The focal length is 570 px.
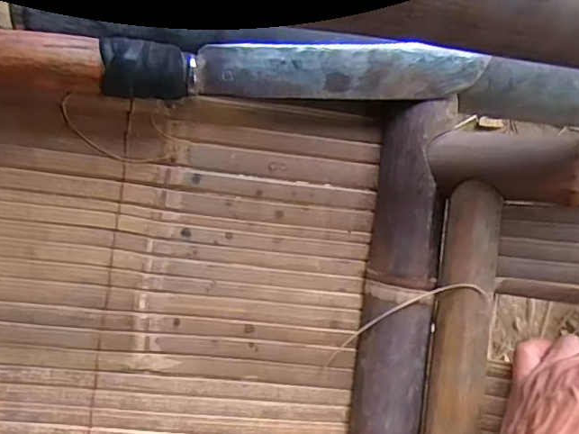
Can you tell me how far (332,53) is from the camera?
39.8 cm

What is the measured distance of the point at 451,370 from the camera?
0.395m

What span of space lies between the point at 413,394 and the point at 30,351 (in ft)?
0.884

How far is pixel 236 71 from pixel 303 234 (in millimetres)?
125

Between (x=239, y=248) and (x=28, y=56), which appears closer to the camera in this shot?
(x=28, y=56)

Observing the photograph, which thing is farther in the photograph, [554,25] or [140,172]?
[140,172]

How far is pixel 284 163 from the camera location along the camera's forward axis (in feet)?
1.373

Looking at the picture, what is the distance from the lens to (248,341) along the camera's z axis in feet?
1.351

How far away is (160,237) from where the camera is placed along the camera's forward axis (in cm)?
40.8

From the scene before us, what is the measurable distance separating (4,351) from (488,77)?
0.393 metres

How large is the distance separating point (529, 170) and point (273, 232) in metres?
0.185

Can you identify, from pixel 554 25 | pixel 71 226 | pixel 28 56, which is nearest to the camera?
pixel 554 25

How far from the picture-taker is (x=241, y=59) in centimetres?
39.3

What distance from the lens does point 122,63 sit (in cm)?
36.9

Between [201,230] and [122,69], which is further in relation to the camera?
[201,230]

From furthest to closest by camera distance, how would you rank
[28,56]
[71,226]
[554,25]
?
[71,226] > [28,56] > [554,25]

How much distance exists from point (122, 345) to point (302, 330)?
12.6 cm

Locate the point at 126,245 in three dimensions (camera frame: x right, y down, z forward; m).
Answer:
(-0.114, 0.020, 0.406)

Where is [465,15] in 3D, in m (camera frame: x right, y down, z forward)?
(0.085, -0.097, 0.269)

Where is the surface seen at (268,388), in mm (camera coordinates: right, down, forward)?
(-15, 125, 415)

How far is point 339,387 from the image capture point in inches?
16.57

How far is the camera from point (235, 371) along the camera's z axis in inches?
16.27

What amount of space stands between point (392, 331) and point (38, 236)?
25.6 cm
